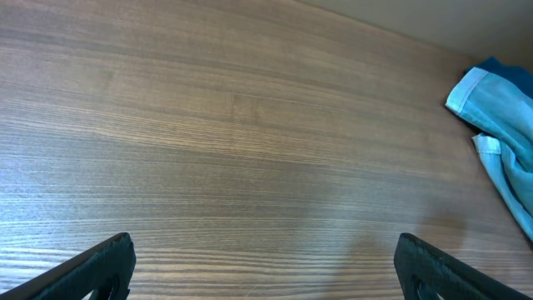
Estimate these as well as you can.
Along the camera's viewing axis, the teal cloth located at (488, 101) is fifty-eight centimetres out.
